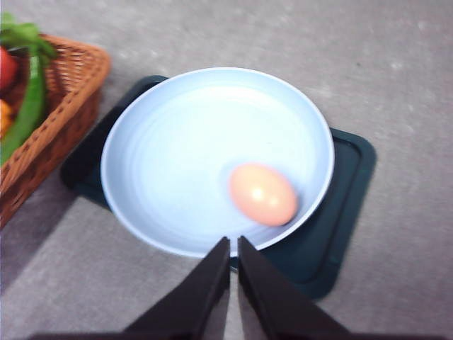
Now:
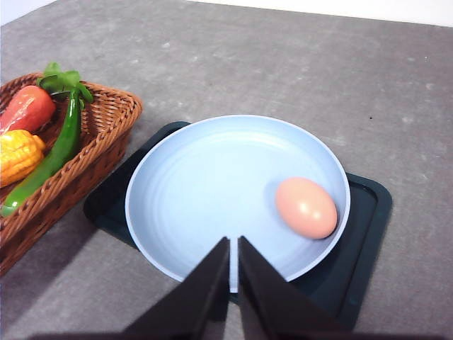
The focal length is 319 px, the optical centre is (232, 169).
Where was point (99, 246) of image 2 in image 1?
[80, 214]
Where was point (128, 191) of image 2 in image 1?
[103, 158]
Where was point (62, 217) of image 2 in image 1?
[39, 186]
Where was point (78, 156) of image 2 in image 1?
[45, 124]
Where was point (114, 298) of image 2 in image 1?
[100, 266]
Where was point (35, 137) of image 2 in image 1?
[0, 101]
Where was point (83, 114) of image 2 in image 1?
[47, 72]
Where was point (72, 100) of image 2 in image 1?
[33, 57]
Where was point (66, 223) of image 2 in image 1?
[44, 192]
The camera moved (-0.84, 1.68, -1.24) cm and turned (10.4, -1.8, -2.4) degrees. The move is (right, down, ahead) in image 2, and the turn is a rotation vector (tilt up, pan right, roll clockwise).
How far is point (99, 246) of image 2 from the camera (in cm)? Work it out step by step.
Match in image 1: (80, 214)
Lens distortion: small
Without the rotation = (80, 214) rotated by (-10.4, 1.8, 2.4) degrees = (83, 268)
Disparity in y = 268 - 246 = 22 px
Pixels from centre = 268 - 169 = 99 px
Depth = (focal length * move down - pixels from centre * move ahead) / disparity = (319 * 1.68 - 99 * (-1.24)) / 22 = (535.92 - (-122.76)) / 22 = 658.68 / 22 = 29.9 cm
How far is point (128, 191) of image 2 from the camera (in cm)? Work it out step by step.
Match in image 1: (103, 158)
Lens distortion: small
Without the rotation = (103, 158) rotated by (-10.4, 1.8, 2.4) degrees = (113, 211)
Disparity in y = 211 - 191 = 20 px
Pixels from centre = 211 - 169 = 42 px
Depth = (focal length * move down - pixels from centre * move ahead) / disparity = (319 * 1.68 - 42 * (-1.24)) / 20 = (535.92 - (-52.08)) / 20 = 588 / 20 = 29.4 cm
